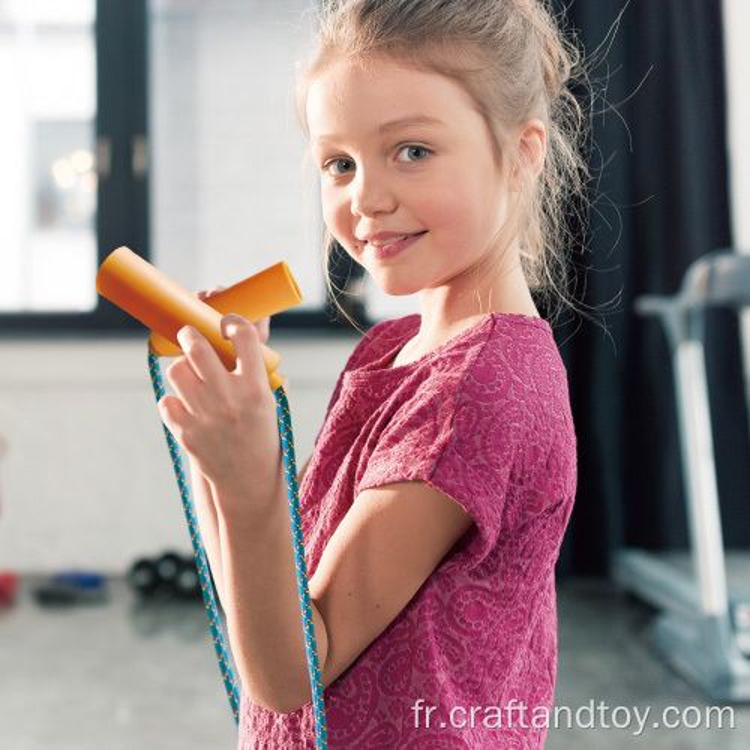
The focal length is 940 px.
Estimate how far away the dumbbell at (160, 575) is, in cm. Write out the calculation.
Opposite edges: (127, 576), (199, 577)
True size ≈ 22.5 cm
Size in pixels = √((199 − 127)² + (577 − 576)²) = 72 px
Distance from the camera = focal length × true size ÷ size in pixels = 940 × 22.5 ÷ 72 = 293.8 cm
